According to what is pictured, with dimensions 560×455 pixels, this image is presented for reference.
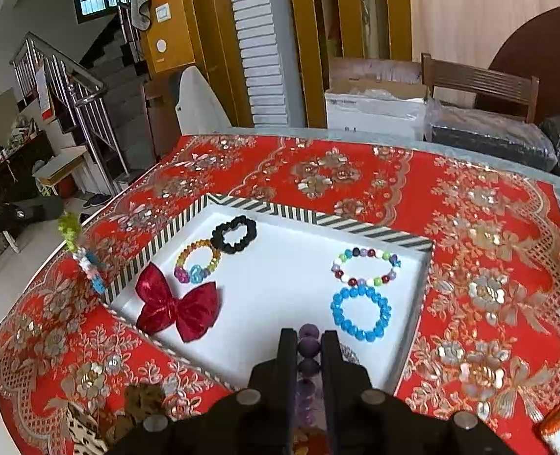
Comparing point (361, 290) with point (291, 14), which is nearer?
point (361, 290)

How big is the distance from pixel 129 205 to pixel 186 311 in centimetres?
35.5

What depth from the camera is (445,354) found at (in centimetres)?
22.9

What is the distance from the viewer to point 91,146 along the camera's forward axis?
2.053m

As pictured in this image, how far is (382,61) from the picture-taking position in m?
0.877

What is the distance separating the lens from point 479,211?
378 mm

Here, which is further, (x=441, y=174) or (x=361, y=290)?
(x=441, y=174)

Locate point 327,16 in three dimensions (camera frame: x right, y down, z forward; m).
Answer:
(0.168, -0.851, 0.976)

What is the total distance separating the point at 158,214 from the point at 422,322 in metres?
0.446

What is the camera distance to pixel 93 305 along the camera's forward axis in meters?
0.353

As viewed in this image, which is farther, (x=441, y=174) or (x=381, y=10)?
(x=381, y=10)

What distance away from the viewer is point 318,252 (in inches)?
14.12

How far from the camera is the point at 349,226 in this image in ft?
1.141

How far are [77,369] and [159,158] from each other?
4.407 feet

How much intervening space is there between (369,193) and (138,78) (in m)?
3.548

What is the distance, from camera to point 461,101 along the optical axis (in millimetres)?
931

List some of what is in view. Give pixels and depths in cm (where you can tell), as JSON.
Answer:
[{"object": "multicoloured bracelet", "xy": [365, 265]}, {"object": "black bracelet", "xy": [234, 233]}, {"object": "purple bead bracelet", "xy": [309, 334]}, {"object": "red bow", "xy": [178, 306], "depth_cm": 30.2}, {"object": "strand", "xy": [85, 259]}, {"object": "leopard-print scrunchie", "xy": [141, 409], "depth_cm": 21.0}]

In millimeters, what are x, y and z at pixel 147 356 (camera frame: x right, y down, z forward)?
(-146, 134, 279)
